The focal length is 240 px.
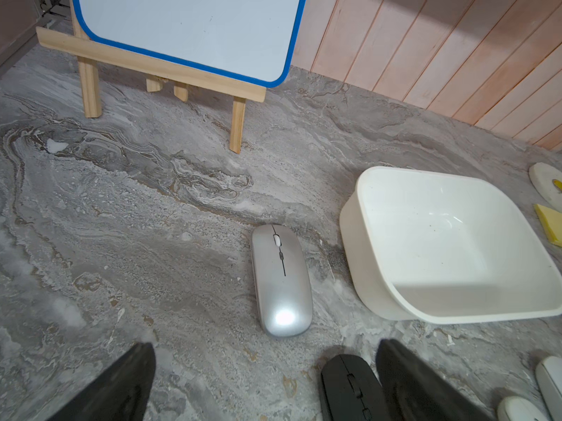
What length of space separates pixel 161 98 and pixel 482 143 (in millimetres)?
620

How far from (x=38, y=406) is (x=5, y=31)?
19.78 inches

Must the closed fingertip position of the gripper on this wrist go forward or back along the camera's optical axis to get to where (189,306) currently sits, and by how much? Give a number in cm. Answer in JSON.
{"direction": "forward", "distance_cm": 12.0}

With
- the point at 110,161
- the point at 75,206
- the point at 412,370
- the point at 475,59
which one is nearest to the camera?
the point at 412,370

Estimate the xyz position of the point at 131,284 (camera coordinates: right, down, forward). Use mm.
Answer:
(-138, 64, 208)

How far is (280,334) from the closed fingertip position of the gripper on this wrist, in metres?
0.131

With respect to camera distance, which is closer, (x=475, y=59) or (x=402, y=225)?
(x=402, y=225)

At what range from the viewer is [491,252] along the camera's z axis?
33.1 cm

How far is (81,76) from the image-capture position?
0.250 meters

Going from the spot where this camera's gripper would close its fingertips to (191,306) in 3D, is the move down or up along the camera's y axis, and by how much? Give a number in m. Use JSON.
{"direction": "down", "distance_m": 0.032}

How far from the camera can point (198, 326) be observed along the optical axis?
8.18 inches

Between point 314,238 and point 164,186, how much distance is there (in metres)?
0.186

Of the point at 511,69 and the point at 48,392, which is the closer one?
the point at 48,392

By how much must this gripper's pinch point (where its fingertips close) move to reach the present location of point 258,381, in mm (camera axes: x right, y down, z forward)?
(-14, 87, 107)

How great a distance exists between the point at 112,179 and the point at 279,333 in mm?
232

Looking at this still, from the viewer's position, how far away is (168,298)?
8.32 inches

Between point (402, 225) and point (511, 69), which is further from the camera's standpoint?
point (511, 69)

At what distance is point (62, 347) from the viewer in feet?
0.566

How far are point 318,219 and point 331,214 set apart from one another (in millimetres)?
21

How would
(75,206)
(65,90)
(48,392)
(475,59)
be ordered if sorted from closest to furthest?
(48,392) < (75,206) < (65,90) < (475,59)

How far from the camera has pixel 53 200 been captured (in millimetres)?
222

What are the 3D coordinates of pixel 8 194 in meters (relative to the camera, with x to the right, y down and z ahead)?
(-0.265, -0.015, 0.213)

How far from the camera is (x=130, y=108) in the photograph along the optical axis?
0.305 m

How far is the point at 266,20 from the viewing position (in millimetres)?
232

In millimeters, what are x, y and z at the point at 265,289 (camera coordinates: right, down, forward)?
(-16, 70, 220)

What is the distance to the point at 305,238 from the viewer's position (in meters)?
0.287
